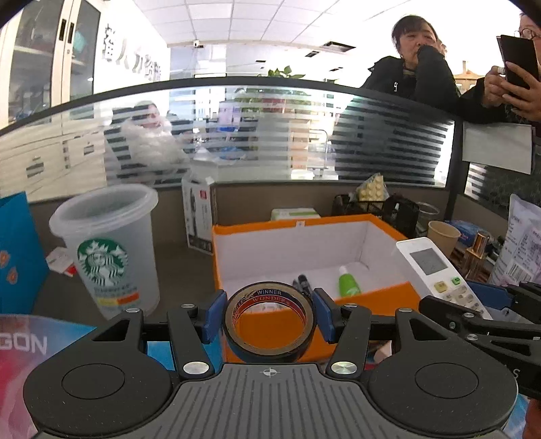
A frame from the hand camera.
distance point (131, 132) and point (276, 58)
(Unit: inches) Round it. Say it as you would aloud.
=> one hundred ninety-six inches
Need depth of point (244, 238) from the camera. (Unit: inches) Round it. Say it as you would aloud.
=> sixteen inches
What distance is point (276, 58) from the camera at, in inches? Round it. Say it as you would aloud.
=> one hundred sixty-four inches
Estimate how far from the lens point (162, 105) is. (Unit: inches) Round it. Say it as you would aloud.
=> seventeen inches
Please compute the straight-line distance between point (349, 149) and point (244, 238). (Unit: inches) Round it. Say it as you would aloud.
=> thirteen inches
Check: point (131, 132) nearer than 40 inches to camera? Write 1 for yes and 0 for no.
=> 1
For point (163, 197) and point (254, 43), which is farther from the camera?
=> point (254, 43)
